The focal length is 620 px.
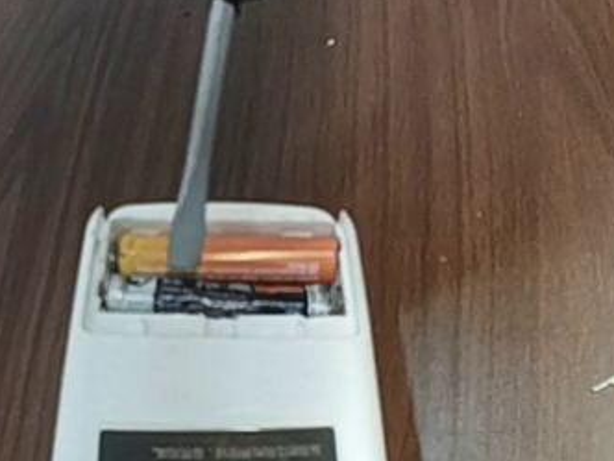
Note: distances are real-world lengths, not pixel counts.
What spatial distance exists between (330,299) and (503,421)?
0.160ft

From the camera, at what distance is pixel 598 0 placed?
0.18m

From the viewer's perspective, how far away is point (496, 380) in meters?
0.13

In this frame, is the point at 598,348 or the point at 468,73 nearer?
the point at 598,348

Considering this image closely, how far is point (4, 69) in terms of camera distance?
0.843ft

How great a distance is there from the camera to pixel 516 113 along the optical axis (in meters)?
0.17

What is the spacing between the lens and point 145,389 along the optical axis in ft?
0.31

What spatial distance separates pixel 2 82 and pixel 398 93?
181 mm

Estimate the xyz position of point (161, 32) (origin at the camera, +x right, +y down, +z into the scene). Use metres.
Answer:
(-0.056, -0.079, 0.233)

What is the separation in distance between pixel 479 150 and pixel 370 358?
0.264 feet

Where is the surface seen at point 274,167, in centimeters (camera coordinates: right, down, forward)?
(-0.9, -1.8, 18.0)

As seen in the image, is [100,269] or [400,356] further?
[400,356]

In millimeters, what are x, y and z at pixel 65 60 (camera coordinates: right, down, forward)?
(-102, -73, 244)

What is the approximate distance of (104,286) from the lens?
4.37 inches

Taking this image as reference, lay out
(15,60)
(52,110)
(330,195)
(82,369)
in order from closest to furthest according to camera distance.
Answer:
(82,369)
(330,195)
(52,110)
(15,60)

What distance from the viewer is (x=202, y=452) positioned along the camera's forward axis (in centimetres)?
9.0

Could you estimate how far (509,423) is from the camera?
126mm

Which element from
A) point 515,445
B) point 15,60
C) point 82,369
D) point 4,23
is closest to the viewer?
point 82,369

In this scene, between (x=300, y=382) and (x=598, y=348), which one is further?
(x=598, y=348)

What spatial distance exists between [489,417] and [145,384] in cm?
7.5

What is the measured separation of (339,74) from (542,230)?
0.270 feet

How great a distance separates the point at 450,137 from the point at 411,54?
36mm

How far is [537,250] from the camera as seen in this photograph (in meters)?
0.14
